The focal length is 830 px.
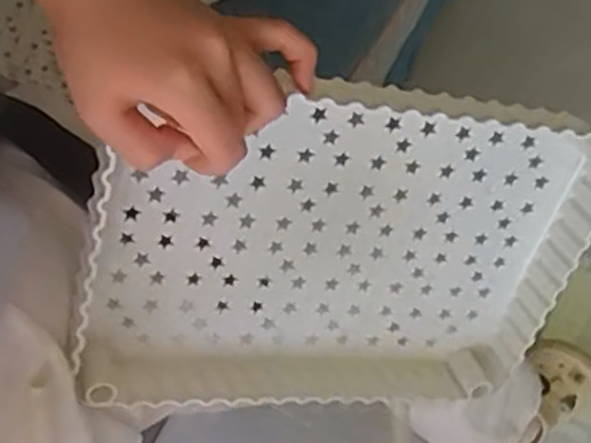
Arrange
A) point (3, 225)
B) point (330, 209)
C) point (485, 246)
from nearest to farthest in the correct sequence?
1. point (3, 225)
2. point (330, 209)
3. point (485, 246)

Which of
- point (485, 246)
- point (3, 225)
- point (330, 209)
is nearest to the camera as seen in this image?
point (3, 225)

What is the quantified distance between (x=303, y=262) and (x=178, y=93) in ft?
0.580

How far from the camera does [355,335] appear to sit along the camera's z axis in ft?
1.725

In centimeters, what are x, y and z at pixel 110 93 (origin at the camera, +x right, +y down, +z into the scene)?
(-7.6, -5.3, 33.9)

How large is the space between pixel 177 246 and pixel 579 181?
24.1cm

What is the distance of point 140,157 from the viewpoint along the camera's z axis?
0.348 meters

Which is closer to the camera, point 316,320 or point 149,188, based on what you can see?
point 149,188

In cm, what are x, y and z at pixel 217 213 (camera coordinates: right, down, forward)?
(-4.2, -0.4, 44.3)

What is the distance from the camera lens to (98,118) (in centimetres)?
34.4

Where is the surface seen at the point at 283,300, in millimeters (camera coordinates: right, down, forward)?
(-7, 47, 492)

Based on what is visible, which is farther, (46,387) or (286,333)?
(286,333)

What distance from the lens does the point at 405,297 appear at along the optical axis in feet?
1.705

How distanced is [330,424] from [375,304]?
614mm

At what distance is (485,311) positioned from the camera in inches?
21.53

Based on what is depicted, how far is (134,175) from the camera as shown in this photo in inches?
16.33

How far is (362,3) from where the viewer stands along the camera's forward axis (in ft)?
3.011

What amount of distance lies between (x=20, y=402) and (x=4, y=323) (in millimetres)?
42

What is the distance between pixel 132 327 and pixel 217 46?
0.633 feet

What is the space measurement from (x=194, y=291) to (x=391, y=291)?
125 millimetres

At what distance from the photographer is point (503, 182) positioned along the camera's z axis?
1.610 ft

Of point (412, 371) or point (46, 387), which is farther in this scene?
point (412, 371)

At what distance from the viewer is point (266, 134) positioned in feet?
1.400
